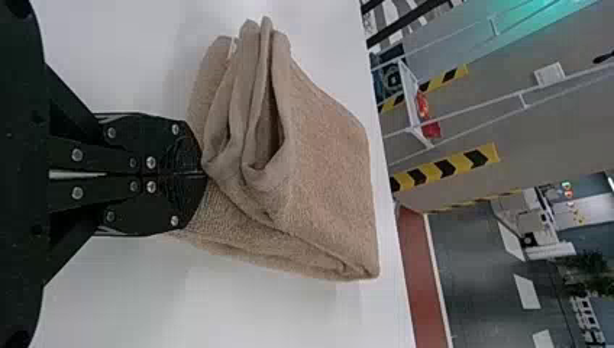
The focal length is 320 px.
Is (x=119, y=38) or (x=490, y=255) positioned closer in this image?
(x=119, y=38)

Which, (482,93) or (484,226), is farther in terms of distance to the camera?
(484,226)

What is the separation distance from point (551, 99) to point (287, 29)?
1.855 meters

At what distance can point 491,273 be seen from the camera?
13.976 ft

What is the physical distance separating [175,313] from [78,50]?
0.176m

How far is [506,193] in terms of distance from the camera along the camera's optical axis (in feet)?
7.768

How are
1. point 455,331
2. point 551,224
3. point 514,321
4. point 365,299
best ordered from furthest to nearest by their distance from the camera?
point 551,224 > point 514,321 > point 455,331 > point 365,299

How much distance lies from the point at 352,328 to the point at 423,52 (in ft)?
7.823

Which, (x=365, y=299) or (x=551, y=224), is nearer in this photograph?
(x=365, y=299)

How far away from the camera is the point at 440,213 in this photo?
3.341 m

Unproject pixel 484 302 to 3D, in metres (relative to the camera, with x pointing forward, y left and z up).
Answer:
(3.563, -1.972, -1.481)

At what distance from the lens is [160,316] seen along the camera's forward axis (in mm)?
184

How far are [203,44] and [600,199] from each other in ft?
47.764

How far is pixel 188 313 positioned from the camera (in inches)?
7.73

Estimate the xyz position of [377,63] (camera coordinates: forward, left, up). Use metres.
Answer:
(2.627, -0.548, 0.917)

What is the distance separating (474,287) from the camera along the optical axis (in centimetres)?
344.7

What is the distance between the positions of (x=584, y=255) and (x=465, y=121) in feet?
40.698

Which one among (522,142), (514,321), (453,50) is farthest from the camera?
(514,321)

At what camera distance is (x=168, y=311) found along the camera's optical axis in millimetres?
188

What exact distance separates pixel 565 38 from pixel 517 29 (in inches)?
10.24

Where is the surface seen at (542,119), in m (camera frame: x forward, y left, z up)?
(1.690, -1.251, 0.288)

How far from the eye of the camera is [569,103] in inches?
64.01

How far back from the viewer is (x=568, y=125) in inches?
63.52
